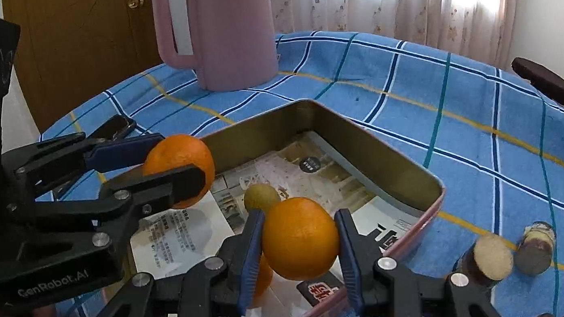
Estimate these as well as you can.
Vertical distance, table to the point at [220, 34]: 3.3 in
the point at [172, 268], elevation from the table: 0.0 in
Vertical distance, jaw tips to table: 1.5 in
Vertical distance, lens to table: 5.8 in
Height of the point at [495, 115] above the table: 0.8 in
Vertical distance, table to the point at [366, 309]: 2.7 in
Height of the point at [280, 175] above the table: 0.0 in
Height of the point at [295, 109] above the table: 1.4 in
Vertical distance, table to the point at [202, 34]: 3.5 in
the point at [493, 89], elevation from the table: 1.7 in
